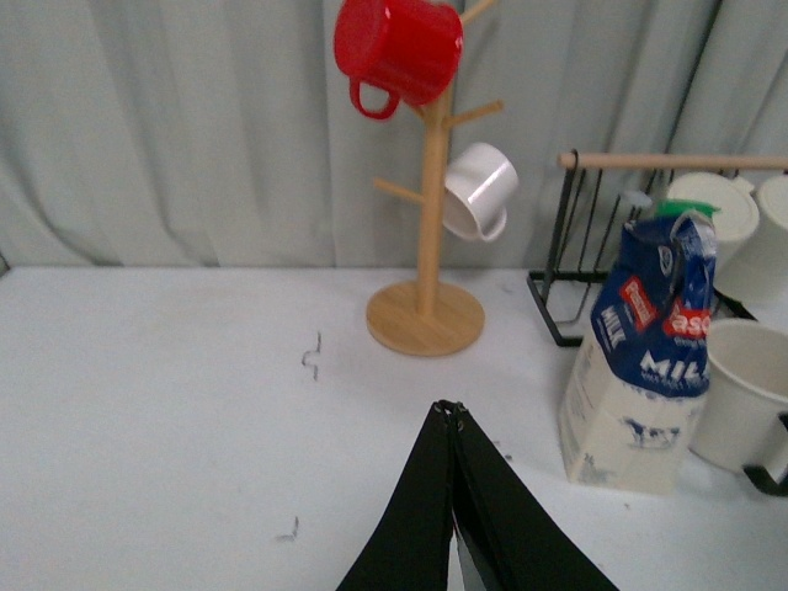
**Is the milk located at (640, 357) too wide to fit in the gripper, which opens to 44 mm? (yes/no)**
yes

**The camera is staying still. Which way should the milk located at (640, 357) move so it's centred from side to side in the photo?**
left

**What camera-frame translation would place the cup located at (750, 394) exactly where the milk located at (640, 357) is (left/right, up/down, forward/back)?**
left: 102 mm; up: 31 mm; back: 51 mm

